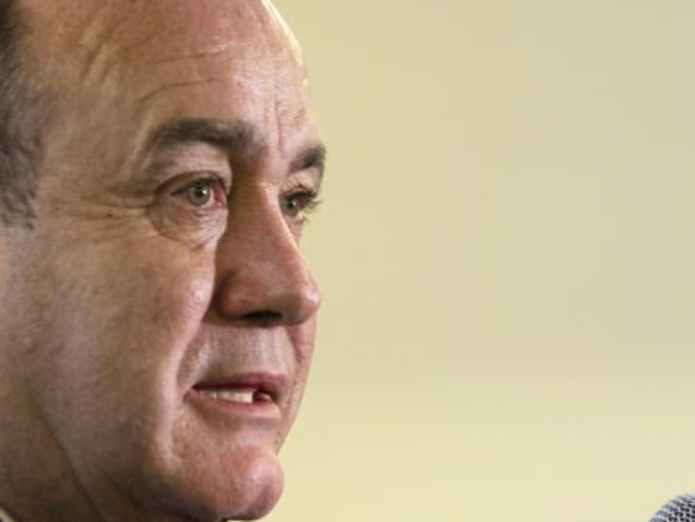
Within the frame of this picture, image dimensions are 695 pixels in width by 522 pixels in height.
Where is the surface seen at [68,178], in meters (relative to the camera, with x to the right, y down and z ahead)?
(-0.23, -0.07, 2.35)

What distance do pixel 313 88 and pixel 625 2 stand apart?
40.7 inches

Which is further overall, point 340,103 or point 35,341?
point 340,103

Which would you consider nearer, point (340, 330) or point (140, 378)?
point (140, 378)

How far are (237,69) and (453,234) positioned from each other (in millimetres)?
6660

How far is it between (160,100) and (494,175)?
6720mm

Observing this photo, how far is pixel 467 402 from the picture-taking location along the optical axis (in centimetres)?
900

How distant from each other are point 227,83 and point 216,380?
10.0 inches

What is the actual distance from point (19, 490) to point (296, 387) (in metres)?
0.34

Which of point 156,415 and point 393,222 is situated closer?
point 156,415

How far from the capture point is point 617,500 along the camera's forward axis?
8832 millimetres

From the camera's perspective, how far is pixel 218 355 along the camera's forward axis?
2.41m

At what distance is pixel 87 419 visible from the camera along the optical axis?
232 cm

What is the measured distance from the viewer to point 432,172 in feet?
30.0

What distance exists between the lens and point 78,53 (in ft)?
7.86

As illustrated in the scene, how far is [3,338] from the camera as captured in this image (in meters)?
2.33

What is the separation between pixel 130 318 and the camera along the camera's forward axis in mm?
2314

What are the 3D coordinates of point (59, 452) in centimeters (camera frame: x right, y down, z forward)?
(-24, 16, 237)

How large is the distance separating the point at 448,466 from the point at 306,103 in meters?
6.32

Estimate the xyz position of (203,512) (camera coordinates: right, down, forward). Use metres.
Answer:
(-0.12, 0.21, 2.38)

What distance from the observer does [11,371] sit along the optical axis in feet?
7.67
